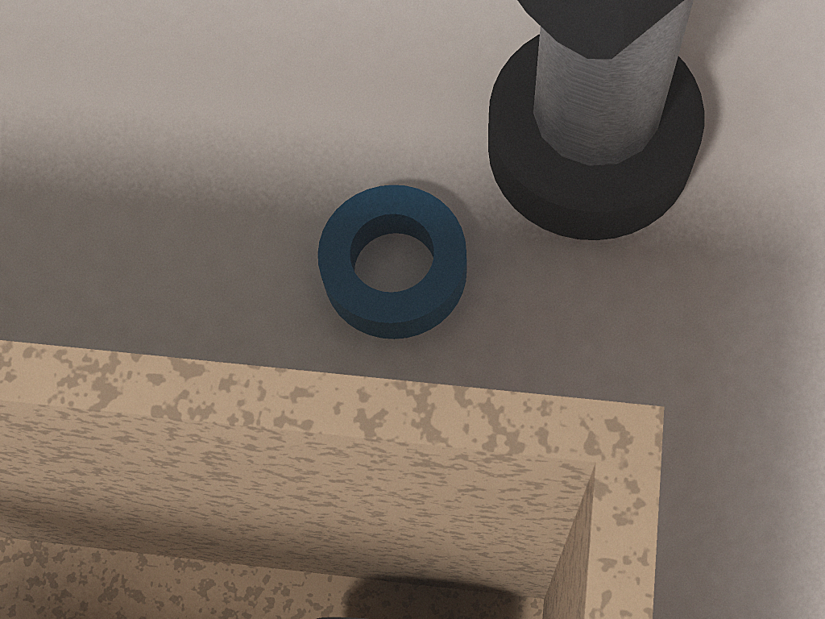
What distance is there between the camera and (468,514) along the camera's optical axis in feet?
1.066

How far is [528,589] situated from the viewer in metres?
0.442

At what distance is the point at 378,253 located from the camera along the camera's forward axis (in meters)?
0.511

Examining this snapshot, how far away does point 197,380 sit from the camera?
0.872 ft

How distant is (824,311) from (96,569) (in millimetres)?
290

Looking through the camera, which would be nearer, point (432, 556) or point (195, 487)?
point (195, 487)

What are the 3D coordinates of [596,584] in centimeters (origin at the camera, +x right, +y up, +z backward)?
(3.5, -5.3, -24.8)

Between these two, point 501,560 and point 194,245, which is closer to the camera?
point 501,560

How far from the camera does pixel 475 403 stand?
0.261m

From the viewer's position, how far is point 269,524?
37.6cm

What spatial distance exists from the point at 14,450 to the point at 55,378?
2.29 inches

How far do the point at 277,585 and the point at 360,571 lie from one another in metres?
0.036

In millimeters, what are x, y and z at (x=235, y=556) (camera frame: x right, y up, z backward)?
(-62, -86, -451)

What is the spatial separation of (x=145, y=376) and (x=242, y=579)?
8.58 inches

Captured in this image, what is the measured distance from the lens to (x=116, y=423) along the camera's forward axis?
274 millimetres

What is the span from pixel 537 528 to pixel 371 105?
0.251 meters

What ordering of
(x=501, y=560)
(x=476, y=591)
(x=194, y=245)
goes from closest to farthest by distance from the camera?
(x=501, y=560) → (x=476, y=591) → (x=194, y=245)

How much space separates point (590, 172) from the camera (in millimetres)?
480

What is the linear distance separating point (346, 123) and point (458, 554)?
21.2 cm

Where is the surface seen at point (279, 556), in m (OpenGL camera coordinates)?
(-0.045, -0.084, -0.437)

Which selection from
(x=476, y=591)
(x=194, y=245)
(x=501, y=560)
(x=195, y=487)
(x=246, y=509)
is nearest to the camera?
(x=195, y=487)

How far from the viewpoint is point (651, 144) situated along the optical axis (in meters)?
0.483
